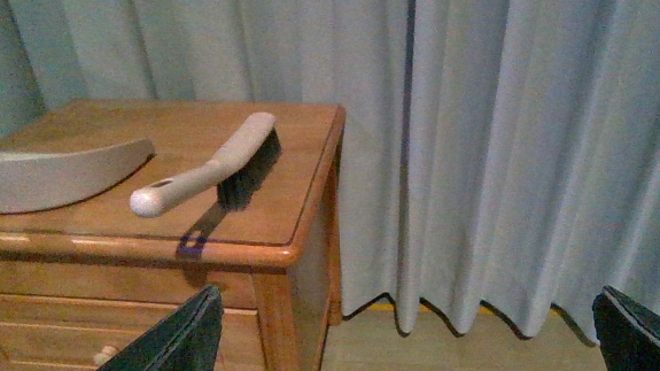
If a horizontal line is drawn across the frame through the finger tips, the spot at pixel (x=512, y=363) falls below it.
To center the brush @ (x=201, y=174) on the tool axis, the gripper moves 15.7 centimetres left and 11.4 centimetres down.
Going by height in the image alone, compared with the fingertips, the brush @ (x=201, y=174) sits higher.
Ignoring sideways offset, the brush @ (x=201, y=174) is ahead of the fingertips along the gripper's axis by 29.0 centimetres.
